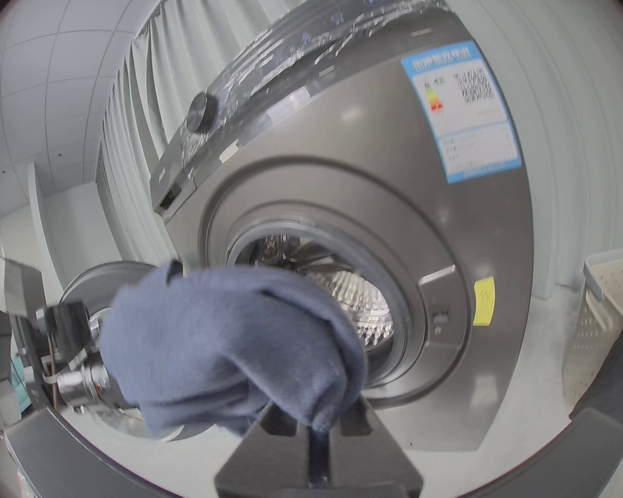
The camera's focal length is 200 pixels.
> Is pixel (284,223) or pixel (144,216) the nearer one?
Pixel (284,223)
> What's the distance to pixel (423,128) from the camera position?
Approx. 12.8 cm
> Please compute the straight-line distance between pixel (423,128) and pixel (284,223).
Approx. 17.1 cm
